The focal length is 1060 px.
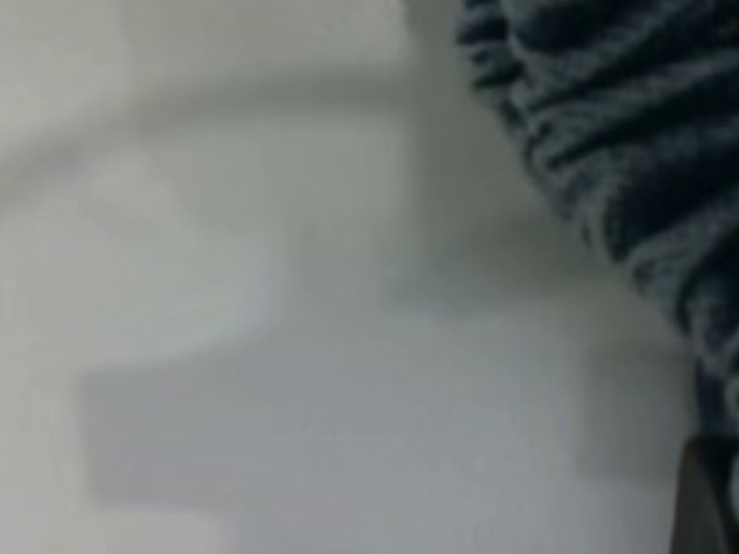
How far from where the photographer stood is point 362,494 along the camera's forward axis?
14.7 centimetres

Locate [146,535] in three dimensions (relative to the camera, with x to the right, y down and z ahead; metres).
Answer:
(-0.031, 0.036, 0.147)

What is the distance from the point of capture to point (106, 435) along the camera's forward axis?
14.4 centimetres

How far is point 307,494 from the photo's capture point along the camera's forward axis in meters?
0.147

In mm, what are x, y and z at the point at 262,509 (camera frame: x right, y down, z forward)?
(-15, 32, 147)

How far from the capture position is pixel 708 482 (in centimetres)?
11.6

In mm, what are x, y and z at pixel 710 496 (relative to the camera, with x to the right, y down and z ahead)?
(36, 23, 113)

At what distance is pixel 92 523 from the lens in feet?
0.481

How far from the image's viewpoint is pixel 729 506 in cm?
10.9

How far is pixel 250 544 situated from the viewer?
148 millimetres

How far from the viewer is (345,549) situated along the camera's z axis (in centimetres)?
14.9

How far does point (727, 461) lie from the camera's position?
0.119 metres
